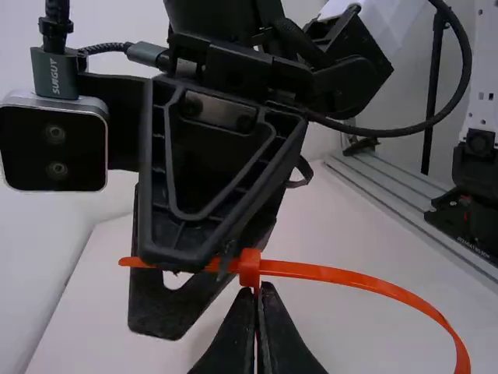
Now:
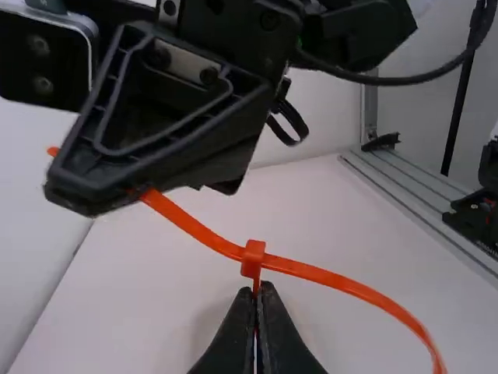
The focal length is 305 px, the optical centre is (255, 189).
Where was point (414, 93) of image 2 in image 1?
[389, 96]
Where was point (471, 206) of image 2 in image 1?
[450, 203]
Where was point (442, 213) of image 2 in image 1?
[423, 212]
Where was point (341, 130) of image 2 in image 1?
[323, 136]
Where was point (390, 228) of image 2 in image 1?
[376, 231]
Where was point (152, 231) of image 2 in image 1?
hidden
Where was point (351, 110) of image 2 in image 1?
hidden
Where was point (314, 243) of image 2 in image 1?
[305, 252]
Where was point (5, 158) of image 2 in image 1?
out of view
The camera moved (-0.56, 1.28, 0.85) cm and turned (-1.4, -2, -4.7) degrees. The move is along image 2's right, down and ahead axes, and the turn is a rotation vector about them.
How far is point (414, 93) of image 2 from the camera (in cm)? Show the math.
In image 1: (389, 96)
Lens distortion: small
With the camera's turn undone = (389, 96) rotated by (1.4, 2, 4.7) degrees = (411, 98)
Shift in y = 98 - 93 = 5 px, too small to triangulate
Depth by eye ≈ 85.9 cm
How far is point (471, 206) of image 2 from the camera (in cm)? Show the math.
In image 1: (450, 203)
Lens distortion: small
With the camera's turn undone = (450, 203) rotated by (1.4, 2, 4.7) degrees = (463, 213)
Shift in x = 463 - 471 = -8 px, too small to triangulate
Depth by eye ≈ 50.4 cm
